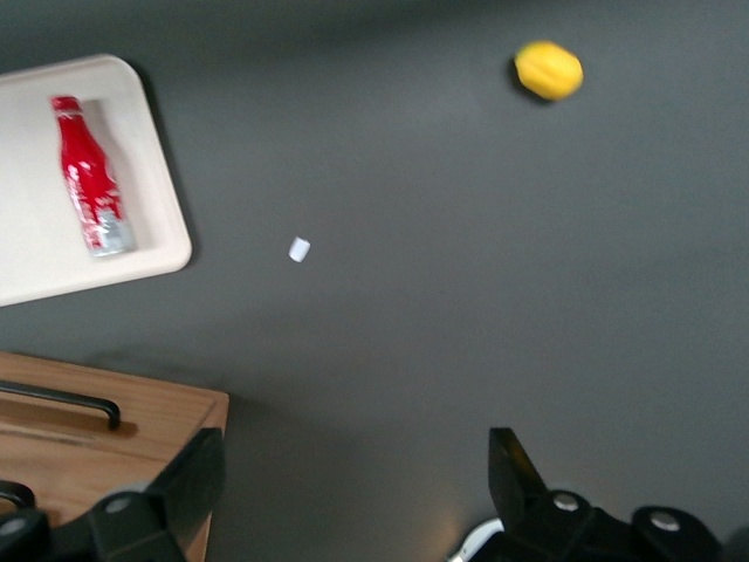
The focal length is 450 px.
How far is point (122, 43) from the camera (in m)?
0.541
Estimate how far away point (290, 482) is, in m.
0.700
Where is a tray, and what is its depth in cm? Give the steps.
Location: (35, 246)
Edge pixels: (54, 65), (98, 286)
Span in the image = √((98 − 54)² + (286 − 65)²) = 225 px
Real span ≈ 27.7 cm
Distance = focal length × real span ÷ span in the image = 450 × 27.7 ÷ 225 = 55.4 cm
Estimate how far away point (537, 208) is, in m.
0.614
